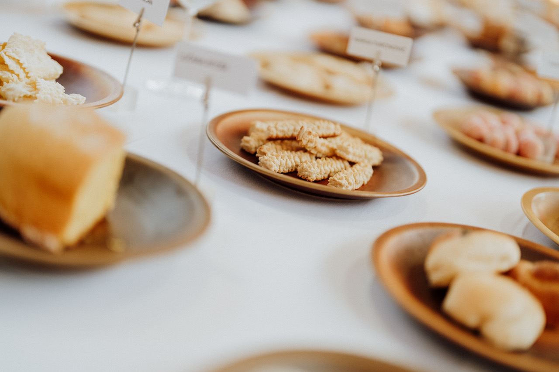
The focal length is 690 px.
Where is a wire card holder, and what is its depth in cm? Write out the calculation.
Pixel: (212, 78)
Opposite edges: (197, 185), (215, 51)
Size in pixels = √((215 - 197)² + (185 - 51)²) = 135 px
Physical size ≈ 12.0 cm
Distance = focal length × physical size / size in pixels = 690 × 12.0 / 135 = 61.3 cm
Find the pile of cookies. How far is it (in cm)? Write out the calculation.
Pixel: (312, 151)
Opposite edges: (244, 136), (378, 164)
Size in pixels = √((378 - 244)² + (164 - 136)²) = 137 px
Physical size ≈ 13.6 cm
Distance = focal length × physical size / size in pixels = 690 × 13.6 / 137 = 68.5 cm
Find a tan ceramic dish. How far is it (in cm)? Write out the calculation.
Pixel: (379, 185)
Opposite edges: (206, 129), (424, 185)
Size in pixels = √((424 - 206)² + (185 - 129)²) = 225 px
Physical size ≈ 22.8 cm
Distance = focal length × physical size / size in pixels = 690 × 22.8 / 225 = 69.9 cm
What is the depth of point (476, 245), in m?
0.530
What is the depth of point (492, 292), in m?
0.493
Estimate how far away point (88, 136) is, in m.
0.486
